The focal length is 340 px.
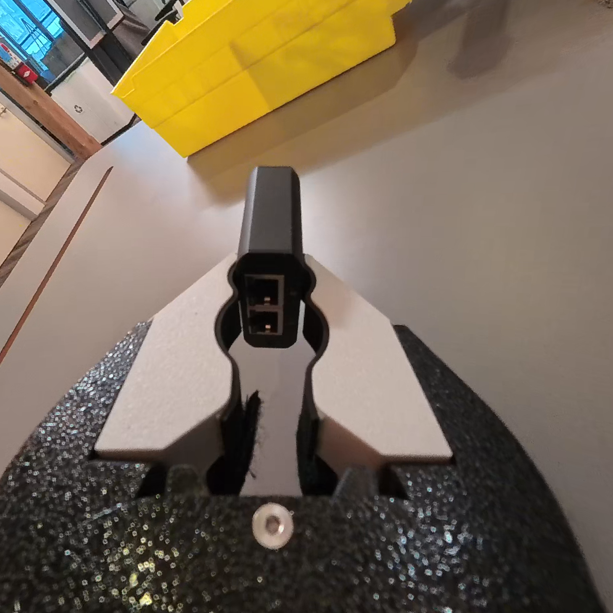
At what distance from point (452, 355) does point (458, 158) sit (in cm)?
12.3

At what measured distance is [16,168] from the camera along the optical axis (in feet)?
11.841

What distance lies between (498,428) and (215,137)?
40.9 centimetres

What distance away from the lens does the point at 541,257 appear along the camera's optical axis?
0.505ft

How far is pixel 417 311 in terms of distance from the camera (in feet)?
0.541

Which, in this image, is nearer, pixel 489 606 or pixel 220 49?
pixel 489 606

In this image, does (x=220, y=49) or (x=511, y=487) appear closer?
(x=511, y=487)

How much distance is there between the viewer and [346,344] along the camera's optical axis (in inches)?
3.48

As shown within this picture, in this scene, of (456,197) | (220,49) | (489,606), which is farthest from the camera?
(220,49)

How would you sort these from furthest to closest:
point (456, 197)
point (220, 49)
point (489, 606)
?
point (220, 49) > point (456, 197) > point (489, 606)

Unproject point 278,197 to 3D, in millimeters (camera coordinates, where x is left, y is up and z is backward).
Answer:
(10, 39, -119)

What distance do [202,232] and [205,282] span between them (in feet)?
0.685

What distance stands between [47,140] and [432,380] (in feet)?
19.034

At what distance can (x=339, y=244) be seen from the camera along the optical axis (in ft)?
0.692

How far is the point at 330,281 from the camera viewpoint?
0.112m

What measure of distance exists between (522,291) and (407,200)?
8.3 centimetres

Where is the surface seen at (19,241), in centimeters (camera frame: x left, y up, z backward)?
(326.9, 75.2, -347.4)

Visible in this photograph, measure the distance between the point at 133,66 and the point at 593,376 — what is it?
49.1 centimetres

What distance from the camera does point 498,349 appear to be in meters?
0.143

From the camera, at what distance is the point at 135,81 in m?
0.317

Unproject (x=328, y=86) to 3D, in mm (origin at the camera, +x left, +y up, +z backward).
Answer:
(-20, 218, -328)

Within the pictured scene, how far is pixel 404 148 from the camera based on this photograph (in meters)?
0.229
